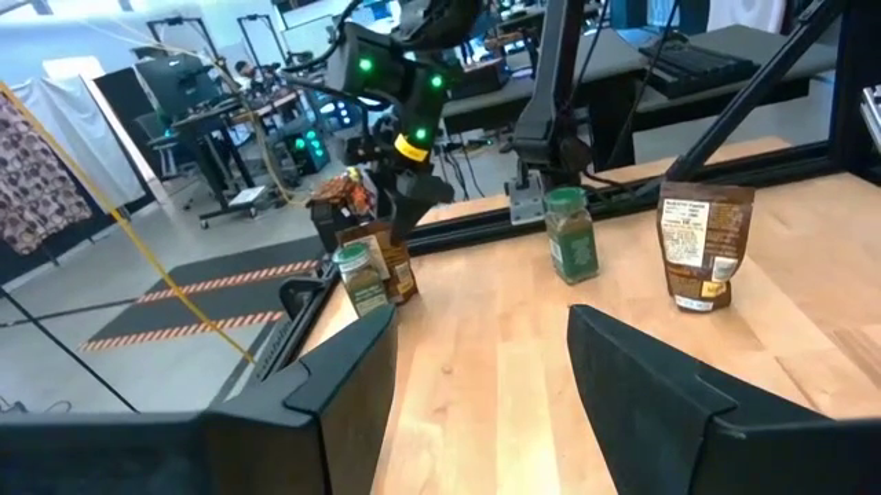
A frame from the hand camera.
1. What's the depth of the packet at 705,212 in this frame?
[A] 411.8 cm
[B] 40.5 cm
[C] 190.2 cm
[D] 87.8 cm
[B]
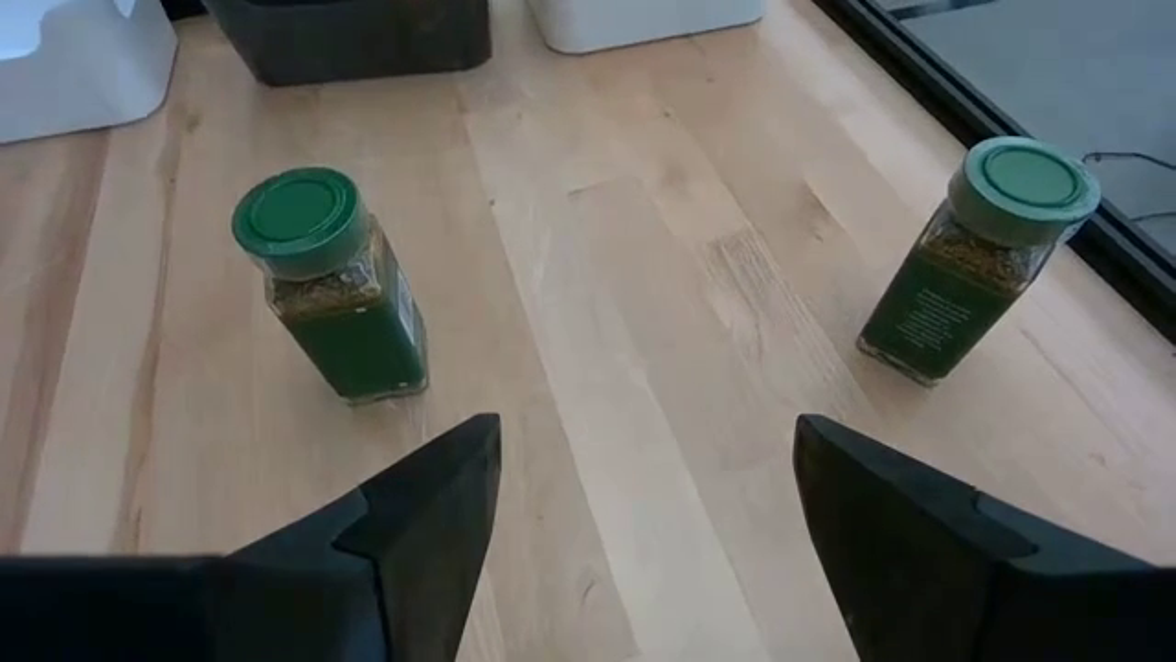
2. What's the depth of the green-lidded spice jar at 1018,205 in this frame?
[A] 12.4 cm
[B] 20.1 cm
[B]
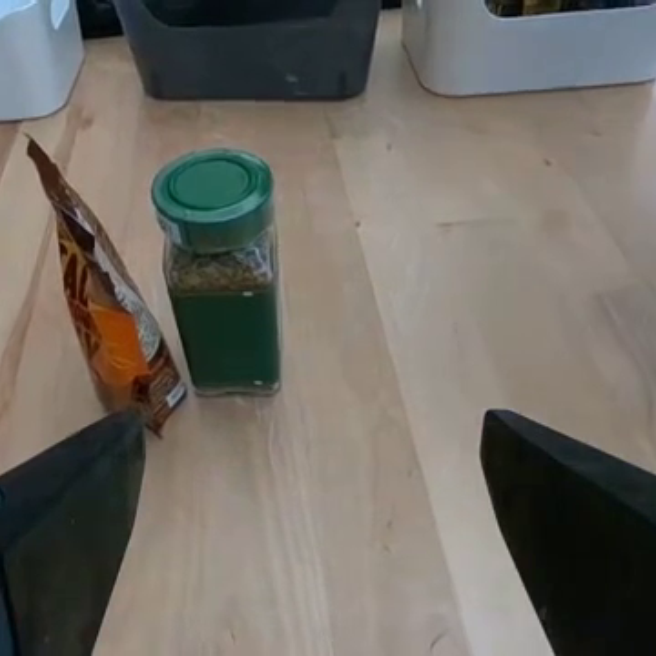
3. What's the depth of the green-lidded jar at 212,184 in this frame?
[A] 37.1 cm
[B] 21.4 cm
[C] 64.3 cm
[B]
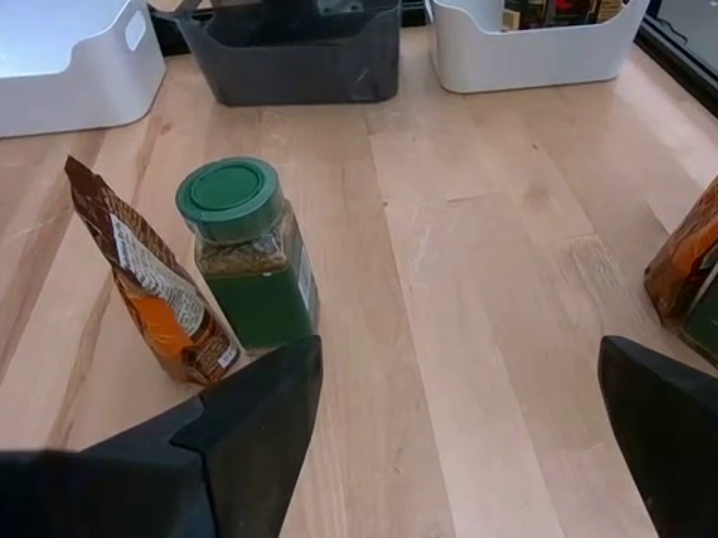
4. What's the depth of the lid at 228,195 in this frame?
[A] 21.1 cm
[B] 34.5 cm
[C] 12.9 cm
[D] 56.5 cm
[A]
